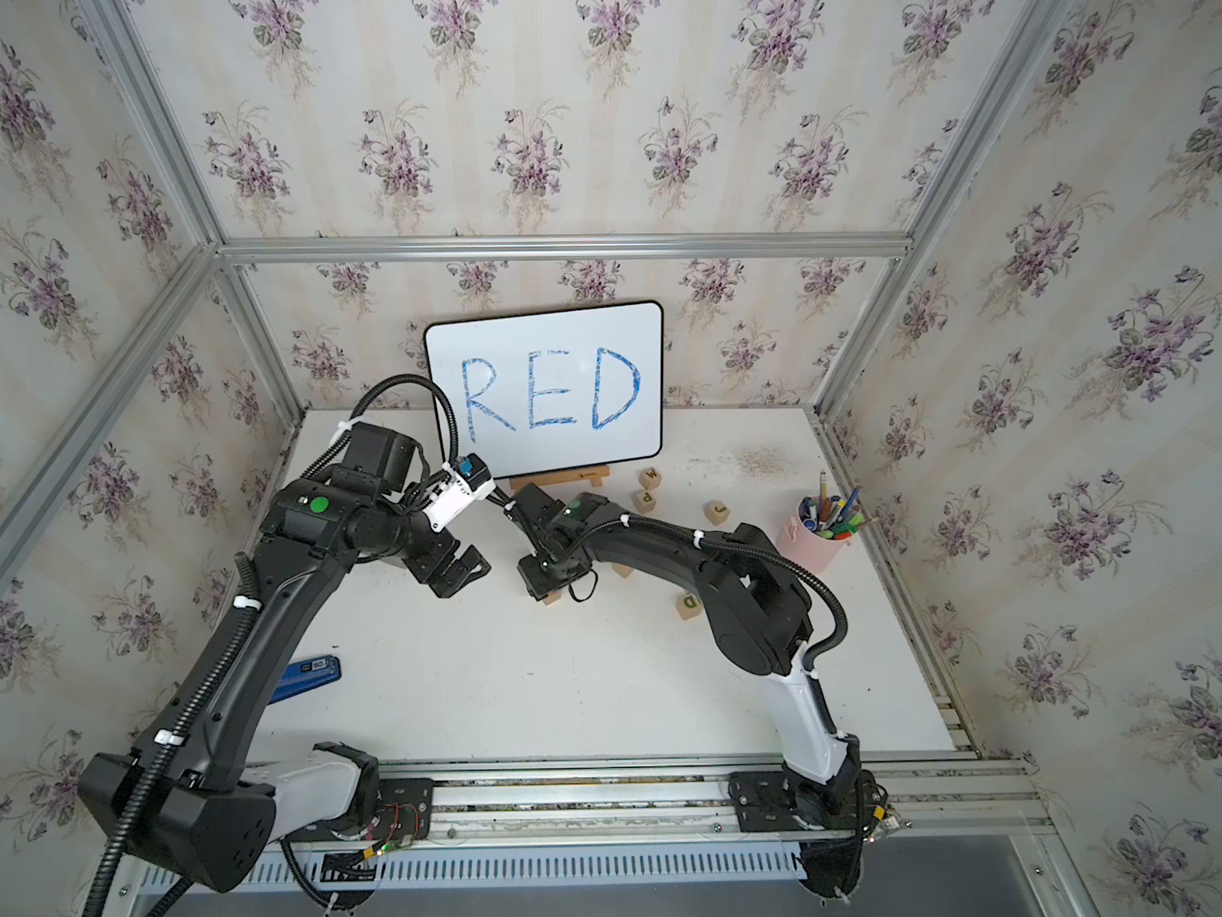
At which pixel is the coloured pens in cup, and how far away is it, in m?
(829, 517), 0.928 m
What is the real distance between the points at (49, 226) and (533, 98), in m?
0.645
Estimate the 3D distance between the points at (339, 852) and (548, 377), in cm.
75.0
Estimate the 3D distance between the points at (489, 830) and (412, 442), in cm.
53.1
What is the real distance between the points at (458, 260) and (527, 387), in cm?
26.7
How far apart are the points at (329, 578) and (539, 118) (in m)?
0.743
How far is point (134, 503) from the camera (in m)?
0.792
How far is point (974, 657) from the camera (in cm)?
87.3
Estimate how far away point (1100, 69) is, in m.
0.684
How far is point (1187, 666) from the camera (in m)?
0.595
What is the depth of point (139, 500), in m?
0.799
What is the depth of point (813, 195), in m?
0.932
